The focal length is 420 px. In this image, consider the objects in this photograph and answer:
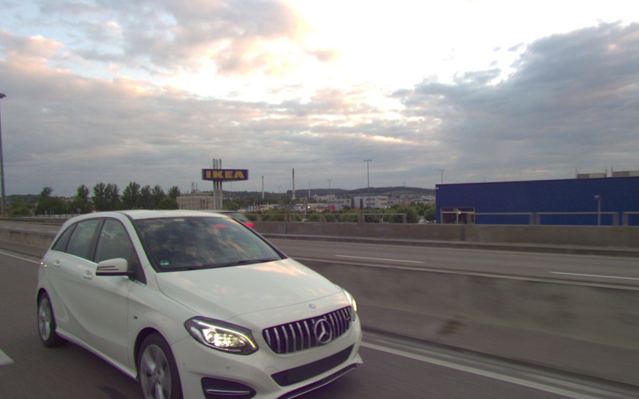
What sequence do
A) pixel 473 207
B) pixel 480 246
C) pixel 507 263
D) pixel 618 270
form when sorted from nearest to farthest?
pixel 618 270 → pixel 507 263 → pixel 480 246 → pixel 473 207

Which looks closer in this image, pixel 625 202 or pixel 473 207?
pixel 625 202

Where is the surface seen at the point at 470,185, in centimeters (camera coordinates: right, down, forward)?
(1858, -165, 5130)

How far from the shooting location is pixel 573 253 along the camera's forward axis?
1197 cm

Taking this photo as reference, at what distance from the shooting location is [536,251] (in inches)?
497

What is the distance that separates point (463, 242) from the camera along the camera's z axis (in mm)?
14755

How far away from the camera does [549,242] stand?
42.5 feet

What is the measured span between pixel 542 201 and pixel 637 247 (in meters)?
38.7

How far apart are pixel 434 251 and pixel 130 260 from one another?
34.4 ft

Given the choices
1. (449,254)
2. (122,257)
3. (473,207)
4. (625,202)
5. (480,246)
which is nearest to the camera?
(122,257)

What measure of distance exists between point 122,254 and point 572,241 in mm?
12469

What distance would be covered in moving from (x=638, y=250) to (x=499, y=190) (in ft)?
132

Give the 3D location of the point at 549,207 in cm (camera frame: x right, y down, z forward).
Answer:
(2562, 81, 4621)

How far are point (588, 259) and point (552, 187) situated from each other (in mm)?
39931

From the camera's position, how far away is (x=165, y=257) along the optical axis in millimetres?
5113

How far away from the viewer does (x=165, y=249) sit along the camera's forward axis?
5.01 metres

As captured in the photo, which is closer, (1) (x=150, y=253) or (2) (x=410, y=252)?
(1) (x=150, y=253)

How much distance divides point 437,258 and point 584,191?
41.2m

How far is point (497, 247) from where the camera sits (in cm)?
1339

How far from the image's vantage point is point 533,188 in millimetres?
47174

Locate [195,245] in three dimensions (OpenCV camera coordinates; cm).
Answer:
(-160, 59, 539)

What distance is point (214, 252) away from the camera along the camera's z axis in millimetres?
5216

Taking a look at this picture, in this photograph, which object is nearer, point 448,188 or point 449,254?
point 449,254
